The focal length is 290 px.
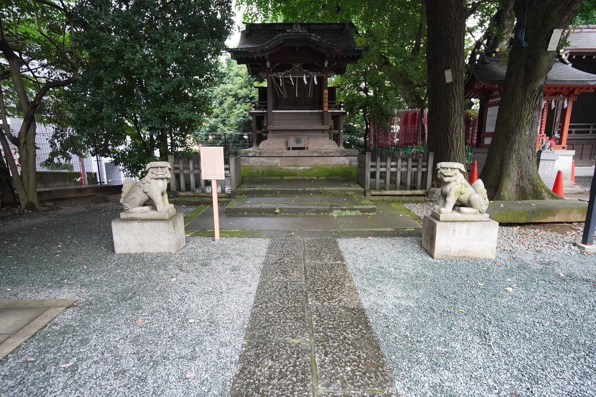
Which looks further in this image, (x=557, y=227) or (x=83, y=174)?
(x=83, y=174)

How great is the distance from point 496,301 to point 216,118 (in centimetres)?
1999

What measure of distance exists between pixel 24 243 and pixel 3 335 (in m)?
3.00

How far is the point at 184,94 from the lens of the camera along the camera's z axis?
7520 mm

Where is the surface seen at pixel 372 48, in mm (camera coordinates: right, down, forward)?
(3238, -6534, 12805)

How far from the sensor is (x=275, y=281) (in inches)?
127

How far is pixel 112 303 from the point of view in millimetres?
2814

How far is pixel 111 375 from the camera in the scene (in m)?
1.95

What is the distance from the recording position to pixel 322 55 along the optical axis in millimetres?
9492

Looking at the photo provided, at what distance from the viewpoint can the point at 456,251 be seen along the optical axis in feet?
12.5

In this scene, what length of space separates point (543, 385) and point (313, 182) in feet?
21.0

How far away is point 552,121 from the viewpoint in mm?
9953

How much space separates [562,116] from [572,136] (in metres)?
3.49

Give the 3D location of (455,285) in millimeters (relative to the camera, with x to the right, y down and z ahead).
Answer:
(1675, 922, 3133)

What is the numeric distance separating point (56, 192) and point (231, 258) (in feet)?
24.3

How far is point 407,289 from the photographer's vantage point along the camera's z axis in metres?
3.03

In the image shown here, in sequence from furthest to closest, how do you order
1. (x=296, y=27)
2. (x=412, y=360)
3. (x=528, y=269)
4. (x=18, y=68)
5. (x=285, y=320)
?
(x=296, y=27) > (x=18, y=68) > (x=528, y=269) > (x=285, y=320) > (x=412, y=360)

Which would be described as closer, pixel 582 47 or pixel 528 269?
pixel 528 269

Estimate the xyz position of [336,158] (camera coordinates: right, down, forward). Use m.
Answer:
(1.15, -1.22, 8.85)

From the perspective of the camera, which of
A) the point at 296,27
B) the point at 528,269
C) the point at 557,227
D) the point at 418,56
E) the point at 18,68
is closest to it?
the point at 528,269

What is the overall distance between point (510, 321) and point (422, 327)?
79 cm

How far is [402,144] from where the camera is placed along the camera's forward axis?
1373cm

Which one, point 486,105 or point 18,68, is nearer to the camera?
point 18,68
